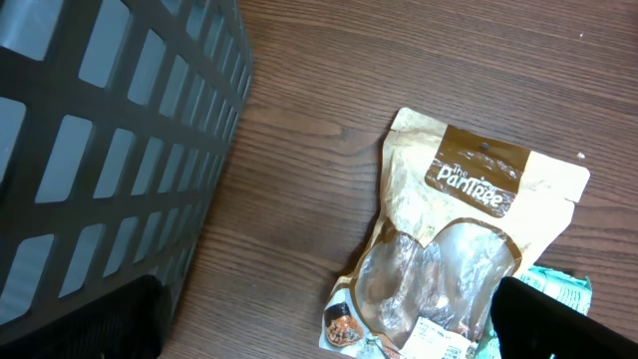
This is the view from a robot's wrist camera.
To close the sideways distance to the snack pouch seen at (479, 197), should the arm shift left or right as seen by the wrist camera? Right
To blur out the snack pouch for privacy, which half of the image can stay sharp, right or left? Left
